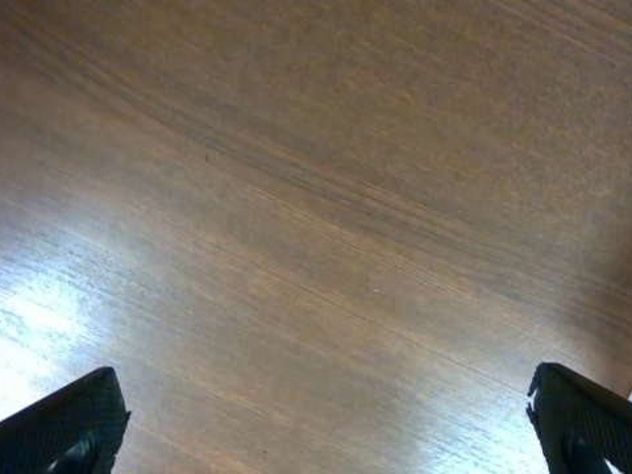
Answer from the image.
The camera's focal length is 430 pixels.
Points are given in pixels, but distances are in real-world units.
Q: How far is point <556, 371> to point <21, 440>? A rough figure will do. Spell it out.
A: Ten centimetres
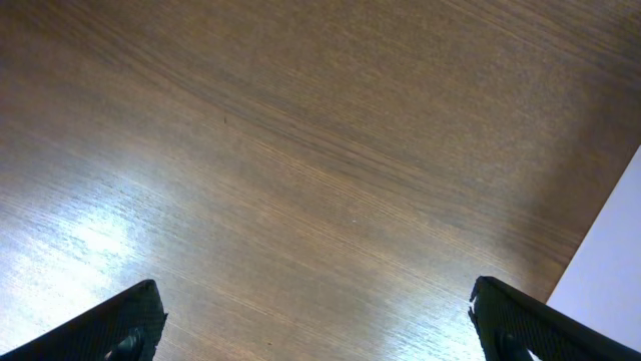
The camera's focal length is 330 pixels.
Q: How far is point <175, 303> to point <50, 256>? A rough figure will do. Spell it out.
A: Fifteen centimetres
